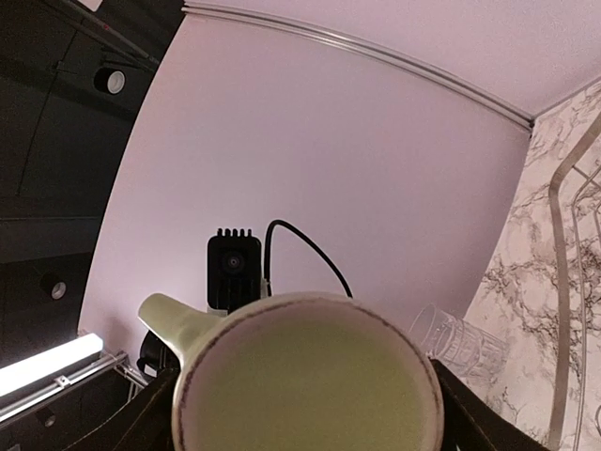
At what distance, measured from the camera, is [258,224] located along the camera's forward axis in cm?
72.4

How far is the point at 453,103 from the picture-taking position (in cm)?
64.0

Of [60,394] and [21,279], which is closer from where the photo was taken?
[60,394]

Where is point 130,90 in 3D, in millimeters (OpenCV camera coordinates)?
(-1494, -1217, 2547)

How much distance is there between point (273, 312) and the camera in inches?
2.94

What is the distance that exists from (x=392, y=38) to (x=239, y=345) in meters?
0.711

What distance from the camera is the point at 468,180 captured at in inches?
25.05

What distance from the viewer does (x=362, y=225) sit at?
2.235 feet

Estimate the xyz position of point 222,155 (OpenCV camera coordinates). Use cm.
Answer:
(-16.7, -16.0, 74.1)

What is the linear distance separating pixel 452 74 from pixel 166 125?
707mm

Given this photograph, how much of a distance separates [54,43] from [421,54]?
8.190 ft

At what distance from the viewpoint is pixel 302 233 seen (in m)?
0.703

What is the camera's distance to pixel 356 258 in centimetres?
68.3

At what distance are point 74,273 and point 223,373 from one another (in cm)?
297.4

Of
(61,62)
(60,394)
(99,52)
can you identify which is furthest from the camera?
(99,52)

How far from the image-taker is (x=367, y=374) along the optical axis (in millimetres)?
74

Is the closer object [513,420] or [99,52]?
[513,420]

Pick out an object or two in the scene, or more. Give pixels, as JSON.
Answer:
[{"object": "glass", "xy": [455, 346]}]
